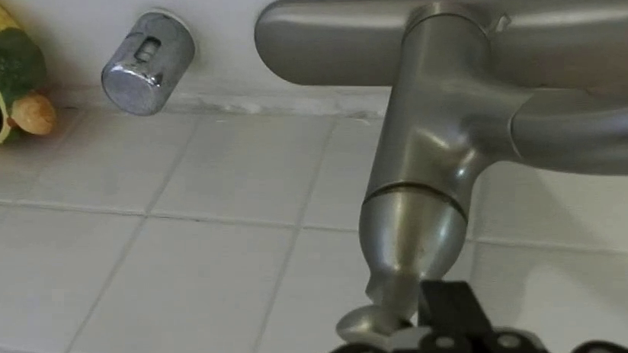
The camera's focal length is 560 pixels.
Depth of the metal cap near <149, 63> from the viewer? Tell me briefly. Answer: Measured from the camera, the metal cap near <149, 63> is 36.1 cm away.
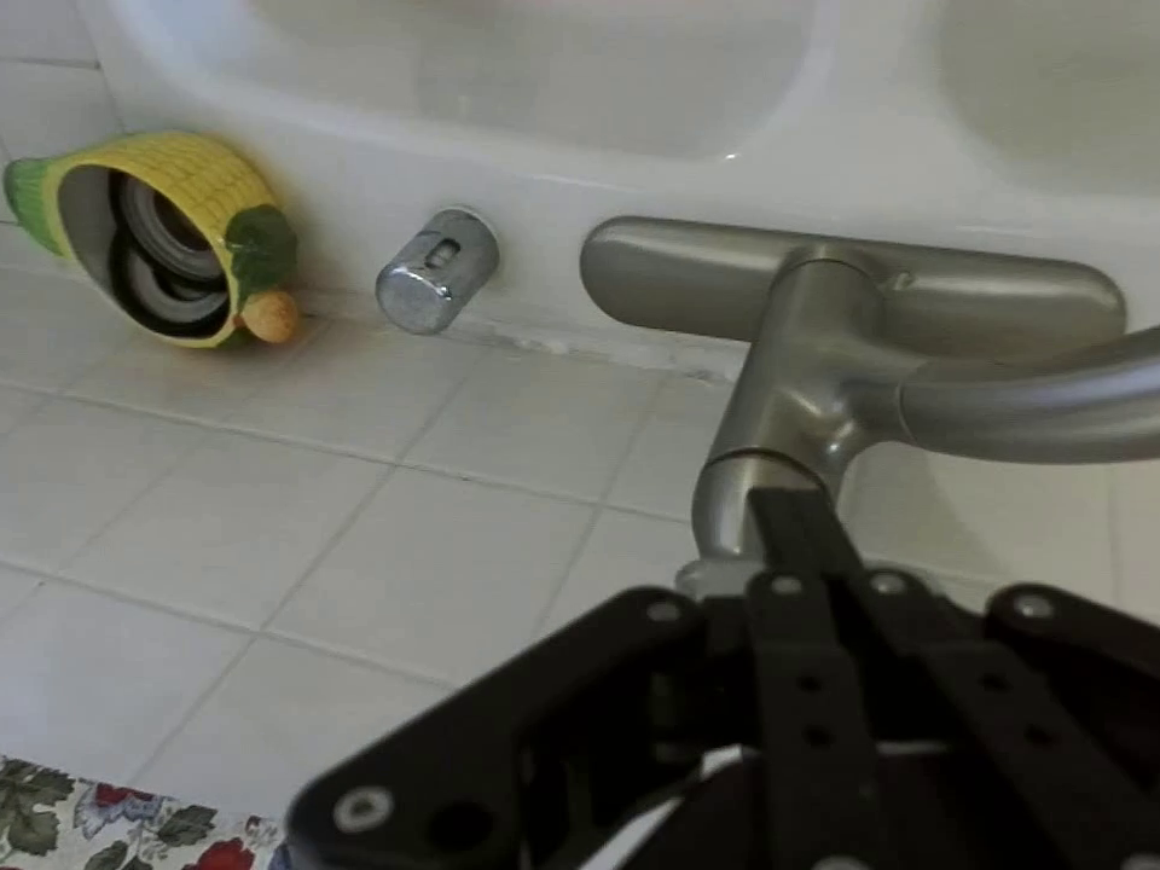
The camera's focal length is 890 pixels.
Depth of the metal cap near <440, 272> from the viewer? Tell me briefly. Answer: Measured from the camera, the metal cap near <440, 272> is 43.8 cm away.
